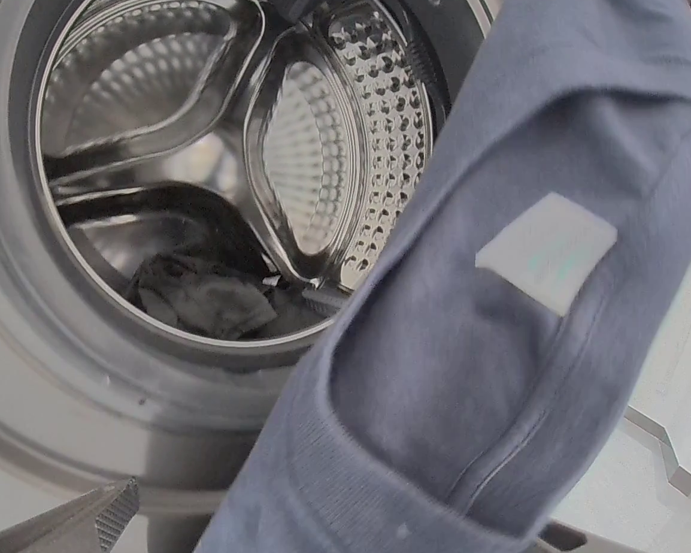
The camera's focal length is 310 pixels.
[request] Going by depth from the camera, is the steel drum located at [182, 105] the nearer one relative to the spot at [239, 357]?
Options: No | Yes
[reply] No
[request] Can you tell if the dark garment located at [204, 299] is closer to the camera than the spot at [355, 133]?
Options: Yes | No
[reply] Yes
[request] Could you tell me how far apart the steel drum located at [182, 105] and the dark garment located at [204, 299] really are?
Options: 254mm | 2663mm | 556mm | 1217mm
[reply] 254mm
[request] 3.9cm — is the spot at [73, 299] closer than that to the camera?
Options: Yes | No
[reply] No
